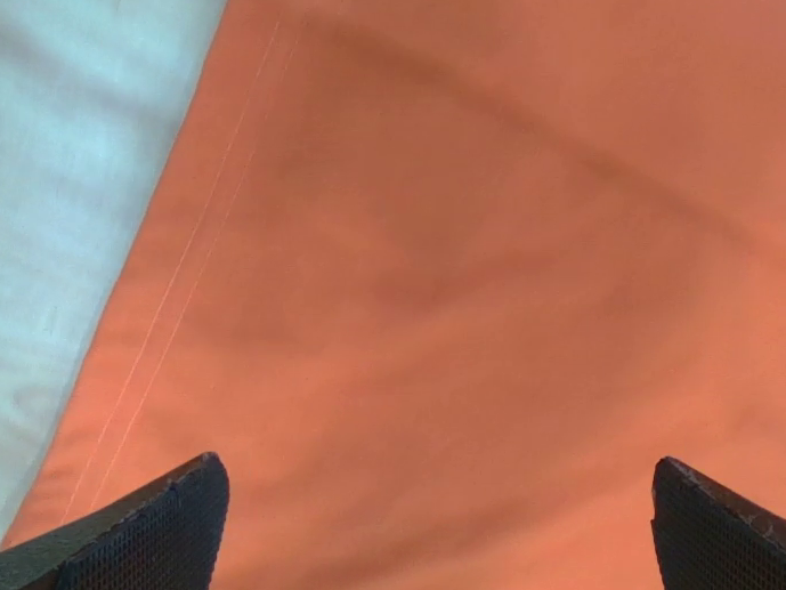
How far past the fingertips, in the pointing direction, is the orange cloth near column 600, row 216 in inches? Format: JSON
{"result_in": 4}
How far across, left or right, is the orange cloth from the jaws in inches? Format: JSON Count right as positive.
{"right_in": 2}
